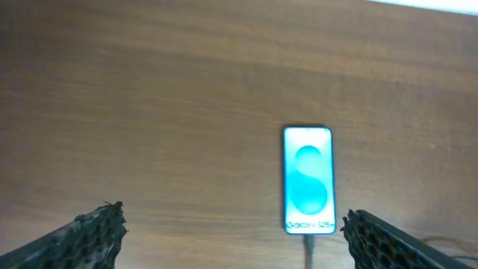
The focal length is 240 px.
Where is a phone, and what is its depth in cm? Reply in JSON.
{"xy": [309, 194], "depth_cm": 36.2}
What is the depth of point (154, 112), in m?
0.377
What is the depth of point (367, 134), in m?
0.391
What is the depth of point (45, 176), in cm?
35.2
